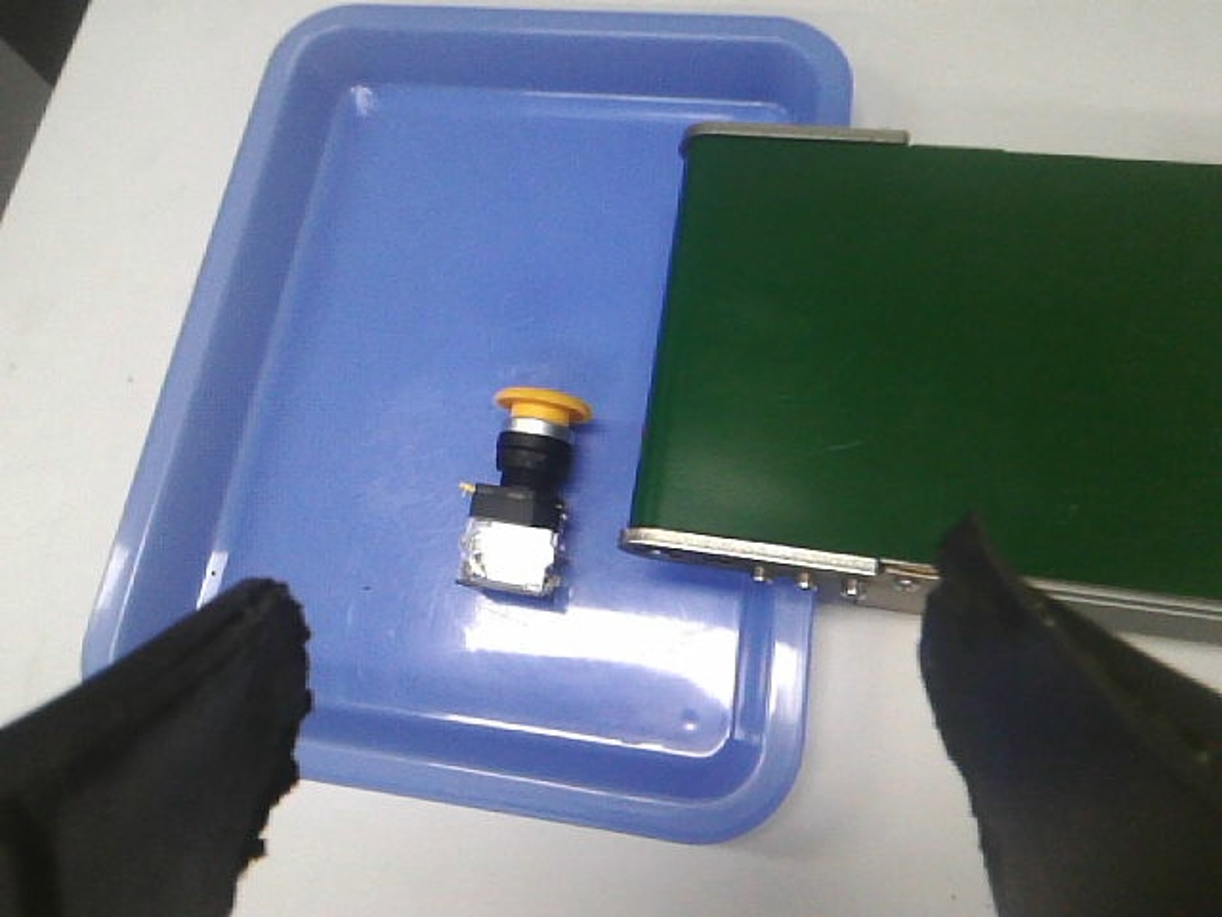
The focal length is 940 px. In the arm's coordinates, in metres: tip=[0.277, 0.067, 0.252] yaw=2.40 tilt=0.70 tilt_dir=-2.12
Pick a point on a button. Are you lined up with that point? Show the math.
Button: pixel (520, 493)
Going straight down, the gripper lands at: (687, 722)
Gap right in the picture ≈ -0.060 m
Gap up in the picture ≈ 0.078 m
Picture right, in the arm's axes = (cos(yaw), sin(yaw)) = (cos(2.40), sin(2.40)) = (-0.737, 0.675)
Picture up, in the arm's axes = (-sin(yaw), cos(yaw)) = (-0.675, -0.737)
Move = gap right × picture right + gap up × picture up = -0.060 × (-0.737, 0.675) + 0.078 × (-0.675, -0.737) = (-0.008, -0.098) m
New position = tip + move = (0.277, 0.067) + (-0.008, -0.098) = (0.269, -0.031) m
Distance to move = √((-0.008)² + (-0.098)²) = 0.098 m
Lined up (within 0.02 m)? 0.098 ≥ 0.02, so no
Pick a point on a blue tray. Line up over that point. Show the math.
Blue tray: pixel (270, 383)
Going straight down, the gripper lands at: (687, 722)
Gap right in the picture ≈ -0.176 m
Gap up in the picture ≈ 0.133 m
Picture right, in the arm's axes = (cos(yaw), sin(yaw)) = (cos(2.40), sin(2.40)) = (-0.737, 0.675)
Picture up, in the arm's axes = (-sin(yaw), cos(yaw)) = (-0.675, -0.737)
Move = gap right × picture right + gap up × picture up = -0.176 × (-0.737, 0.675) + 0.133 × (-0.675, -0.737) = (0.040, -0.217) m
New position = tip + move = (0.277, 0.067) + (0.040, -0.217) = (0.317, -0.150) m
Distance to move = √(0.040² + (-0.217)²) = 0.221 m
Lined up before the move (within 0.02 m)? 0.221 ≥ 0.02, so no
